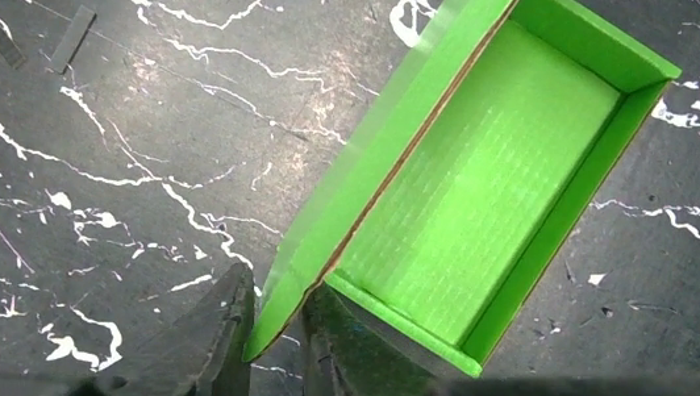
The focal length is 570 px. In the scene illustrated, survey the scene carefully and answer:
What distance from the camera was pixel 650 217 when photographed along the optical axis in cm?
23.3

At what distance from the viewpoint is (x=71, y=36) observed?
0.232m

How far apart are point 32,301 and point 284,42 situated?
15.2 cm

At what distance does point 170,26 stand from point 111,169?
0.213 ft

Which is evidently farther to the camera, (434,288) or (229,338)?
(434,288)

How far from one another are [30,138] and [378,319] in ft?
0.539

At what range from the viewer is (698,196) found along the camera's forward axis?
0.768ft

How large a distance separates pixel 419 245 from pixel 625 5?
12.6 cm

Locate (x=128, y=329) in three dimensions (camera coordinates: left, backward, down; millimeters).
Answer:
(92, -225, 54)

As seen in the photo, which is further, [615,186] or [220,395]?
[615,186]

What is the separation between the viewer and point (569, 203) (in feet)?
0.729

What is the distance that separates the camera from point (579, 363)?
0.750 ft

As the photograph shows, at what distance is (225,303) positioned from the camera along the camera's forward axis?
11.4cm

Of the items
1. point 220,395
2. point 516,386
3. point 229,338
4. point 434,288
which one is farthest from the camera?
point 434,288

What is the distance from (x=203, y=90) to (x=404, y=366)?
0.579 ft

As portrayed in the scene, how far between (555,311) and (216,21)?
179 mm

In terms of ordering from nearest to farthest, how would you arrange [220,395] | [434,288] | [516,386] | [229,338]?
[516,386] < [220,395] < [229,338] < [434,288]

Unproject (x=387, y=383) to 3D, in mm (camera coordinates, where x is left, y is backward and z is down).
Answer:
(-5, -77, 25)

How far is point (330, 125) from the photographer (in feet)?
0.764

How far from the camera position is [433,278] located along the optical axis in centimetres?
22.4

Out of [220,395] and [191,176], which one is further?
[191,176]

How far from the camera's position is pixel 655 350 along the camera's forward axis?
0.230 m

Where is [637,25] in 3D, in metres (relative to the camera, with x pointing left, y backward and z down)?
(-0.112, -0.239, -0.068)
